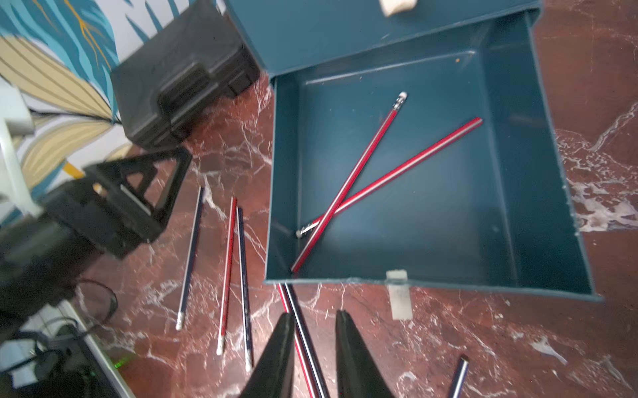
**How far ahead of the fingertips, along the gripper's axis, is the dark pencil near (x=293, y=302)? A rough figure will do.**
~123 mm

**left shift needed to align gripper with the dark pencil near (x=293, y=302)?**
yes

